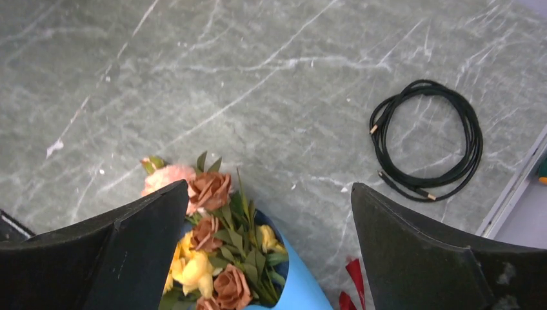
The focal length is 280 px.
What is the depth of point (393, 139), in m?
0.42
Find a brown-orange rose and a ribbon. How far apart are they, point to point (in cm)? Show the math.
Brown-orange rose: at (234, 298), depth ≈ 33.3 cm
Ribbon: at (354, 266), depth ≈ 40.6 cm
Gap across the image ≈ 16.3 cm
Depth gap = 40.6 − 33.3 = 7.3 cm
Distance = √(gap across the image² + depth gap²) = √(16.3² + 7.3²) = 17.9 cm
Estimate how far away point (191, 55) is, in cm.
42.9
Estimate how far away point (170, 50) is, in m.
0.43
